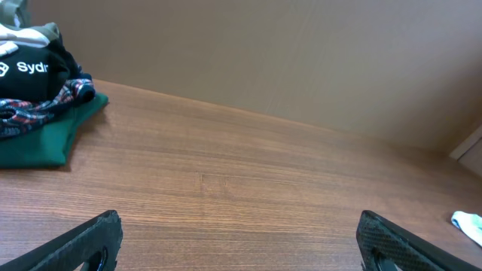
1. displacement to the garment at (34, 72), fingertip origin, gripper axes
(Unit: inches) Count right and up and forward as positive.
-9.8, 0.5, 8.8
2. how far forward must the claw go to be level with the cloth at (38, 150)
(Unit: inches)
7.1
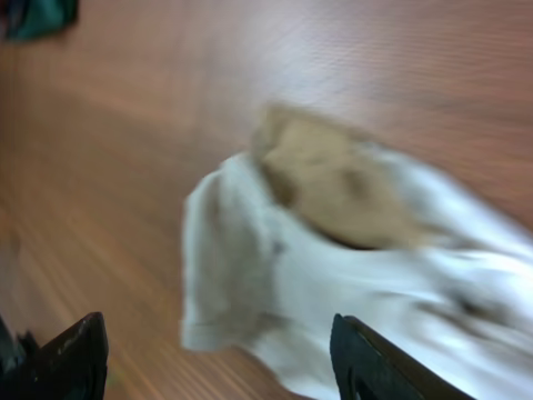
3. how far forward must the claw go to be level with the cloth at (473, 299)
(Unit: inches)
2.3
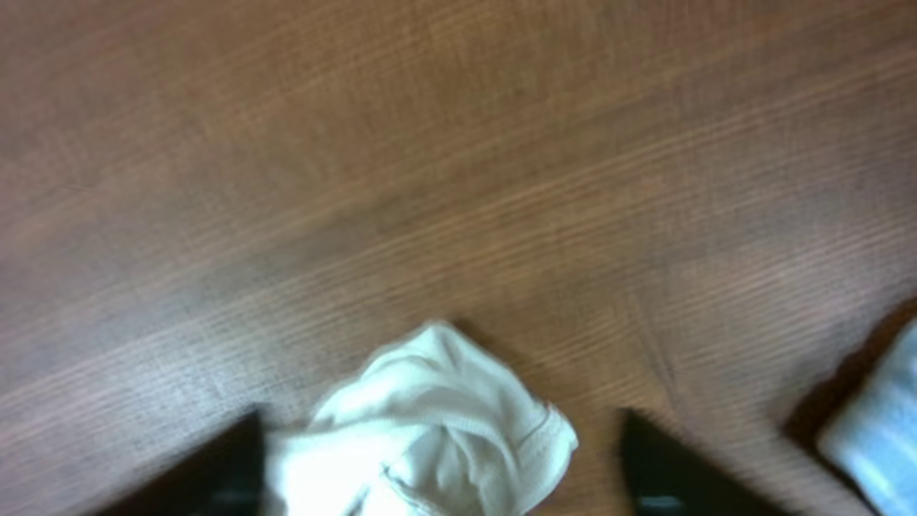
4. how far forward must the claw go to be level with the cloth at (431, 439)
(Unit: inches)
1.5
